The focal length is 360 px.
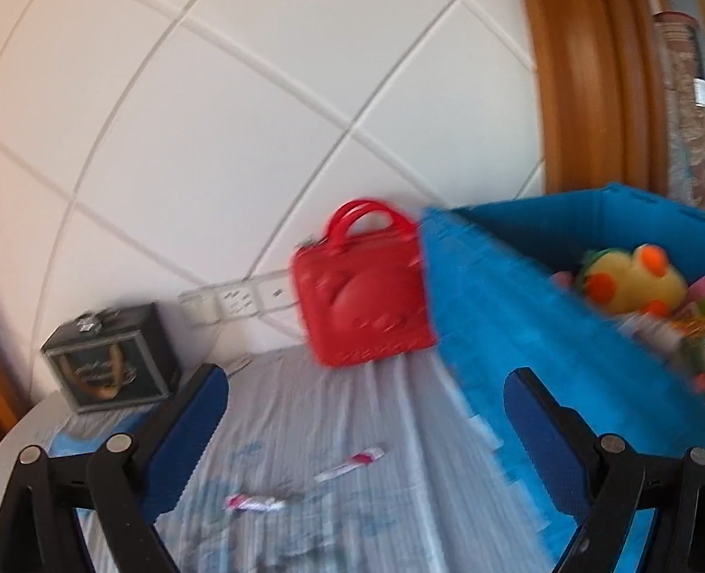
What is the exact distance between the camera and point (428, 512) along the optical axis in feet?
1.24

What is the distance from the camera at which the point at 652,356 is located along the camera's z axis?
0.469ft

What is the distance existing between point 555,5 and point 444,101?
37.0 centimetres

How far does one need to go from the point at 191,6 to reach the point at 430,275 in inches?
26.24

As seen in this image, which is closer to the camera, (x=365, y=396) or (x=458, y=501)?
(x=458, y=501)

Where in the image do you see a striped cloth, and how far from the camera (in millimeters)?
[340, 526], 379 millimeters

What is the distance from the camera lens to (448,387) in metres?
0.58

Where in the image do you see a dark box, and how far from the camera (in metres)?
[113,367], 0.572 metres

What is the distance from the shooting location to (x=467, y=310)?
0.38m

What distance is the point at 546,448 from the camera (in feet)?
0.26

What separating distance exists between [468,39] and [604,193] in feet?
1.42

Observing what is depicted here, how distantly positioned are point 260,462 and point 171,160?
551mm

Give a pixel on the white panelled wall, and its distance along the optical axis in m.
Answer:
[247,78], 0.562 m

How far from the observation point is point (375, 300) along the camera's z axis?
0.60m

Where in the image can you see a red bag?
(364, 305)

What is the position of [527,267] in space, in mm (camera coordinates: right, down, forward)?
(146, -15, 275)

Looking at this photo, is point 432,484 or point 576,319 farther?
point 432,484

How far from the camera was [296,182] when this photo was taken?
0.66 m

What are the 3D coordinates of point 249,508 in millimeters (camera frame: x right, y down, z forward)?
(-142, 305, 410)

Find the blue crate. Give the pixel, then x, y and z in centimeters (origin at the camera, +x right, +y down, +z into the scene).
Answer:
(510, 340), at (13.6, 4.8, 28.7)

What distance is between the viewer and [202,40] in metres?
0.51

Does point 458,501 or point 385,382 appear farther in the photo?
point 385,382
